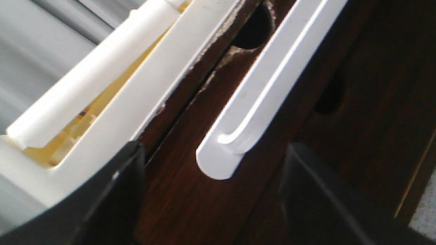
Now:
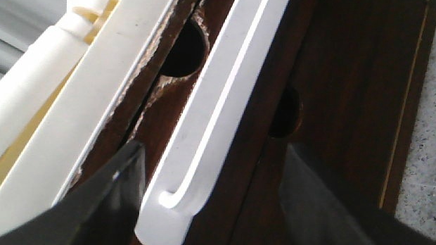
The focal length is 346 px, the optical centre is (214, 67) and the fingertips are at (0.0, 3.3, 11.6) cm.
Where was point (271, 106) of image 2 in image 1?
[320, 86]
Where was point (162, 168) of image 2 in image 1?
[223, 116]
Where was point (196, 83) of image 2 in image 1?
[259, 56]
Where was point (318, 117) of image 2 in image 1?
[360, 104]
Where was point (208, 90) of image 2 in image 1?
[268, 63]
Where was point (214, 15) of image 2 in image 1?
[282, 2]
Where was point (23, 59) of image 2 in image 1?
[131, 17]
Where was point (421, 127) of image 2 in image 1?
out of view
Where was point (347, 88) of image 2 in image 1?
[393, 83]
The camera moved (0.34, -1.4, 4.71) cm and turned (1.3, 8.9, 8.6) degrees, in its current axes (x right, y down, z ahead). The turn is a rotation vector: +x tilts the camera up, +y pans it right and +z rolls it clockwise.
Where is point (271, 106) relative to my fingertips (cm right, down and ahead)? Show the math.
Match in image 1: (320, 86)
Lens distortion: small
Corrected for the turn = (320, 86) rotated by (-1.3, -8.9, -8.6) degrees = (266, 81)
Parallax in y = 81 − 106 = -25 px
Pixels from centre = 81 − 67 = 14 px
Depth = (focal length × move down − pixels from centre × move ahead) / parallax = (346 × (-1.4) − 14 × 4.71) / (-25) = (-484.4 − 65.94) / (-25) = -550.34 / (-25) = 22.0 cm
Right of the camera = (x − centre x) × depth / focal length = (271 − 214) × 22.0 / 346 = 3.6 cm
Down from the camera = (y − centre y) × depth / focal length = (106 − 67) × 22.0 / 346 = 2.5 cm
From the fingertips = (right, down, depth) − fingertips = (3.6, 2.5, 22.0) − (0.0, 3.3, 11.6) = (3.6, -0.8, 10.4) cm
If I closed now, would that point be between the fingertips? no
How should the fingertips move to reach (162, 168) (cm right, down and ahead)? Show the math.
Match in image 1: (223, 116)
Lens distortion: small
Corrected for the turn = (223, 116) rotated by (-1.3, -8.9, -8.6) degrees = (177, 127)
Parallax in y = 127 − 168 = -41 px
Pixels from centre = 127 − 67 = 60 px
Depth = (focal length × move down − pixels from centre × move ahead) / parallax = (346 × (-1.4) − 60 × 4.71) / (-41) = (-484.4 − 282.6) / (-41) = -767 / (-41) = 18.7 cm
Right of the camera = (x − centre x) × depth / focal length = (162 − 214) × 18.7 / 346 = -2.8 cm
Down from the camera = (y − centre y) × depth / focal length = (168 − 67) × 18.7 / 346 = 5.5 cm
From the fingertips = (right, down, depth) − fingertips = (-2.8, 5.5, 18.7) − (0.0, 3.3, 11.6) = (-2.8, 2.2, 7.1) cm
If I closed now, would that point be between the fingertips? no
